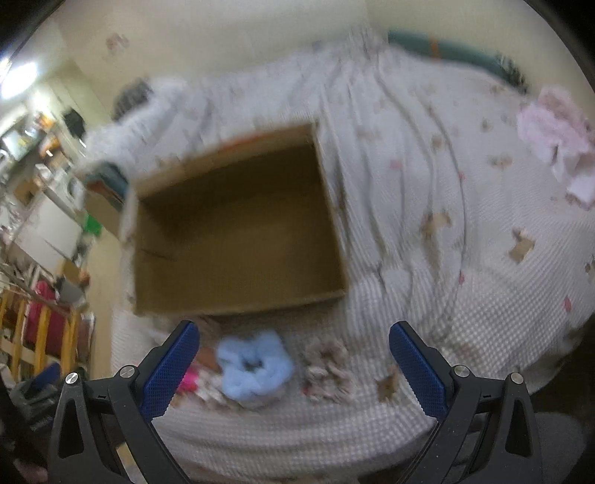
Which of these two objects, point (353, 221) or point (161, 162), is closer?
point (353, 221)

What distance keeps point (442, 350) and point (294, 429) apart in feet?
0.619

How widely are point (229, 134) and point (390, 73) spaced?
2.377ft

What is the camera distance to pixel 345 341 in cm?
24.8

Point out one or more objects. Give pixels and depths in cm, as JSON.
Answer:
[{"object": "blue scrunchie", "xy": [253, 367], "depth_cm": 24.1}]

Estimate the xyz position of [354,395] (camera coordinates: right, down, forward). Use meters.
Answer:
(0.066, 0.153, 0.216)

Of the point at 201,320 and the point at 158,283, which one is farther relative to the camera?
the point at 158,283

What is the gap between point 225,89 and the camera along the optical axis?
2.843 feet

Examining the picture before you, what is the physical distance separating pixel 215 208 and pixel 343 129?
13.96 inches

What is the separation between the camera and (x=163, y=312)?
30.9 cm

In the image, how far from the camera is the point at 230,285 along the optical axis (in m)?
0.334

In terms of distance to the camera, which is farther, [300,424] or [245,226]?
[245,226]

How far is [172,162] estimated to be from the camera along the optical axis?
588 millimetres

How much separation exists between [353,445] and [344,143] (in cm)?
52.1

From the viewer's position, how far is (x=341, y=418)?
0.674 ft

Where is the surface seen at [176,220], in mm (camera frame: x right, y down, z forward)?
(-223, -71, 384)

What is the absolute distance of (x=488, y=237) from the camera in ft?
0.820

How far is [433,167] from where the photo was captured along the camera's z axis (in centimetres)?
33.7
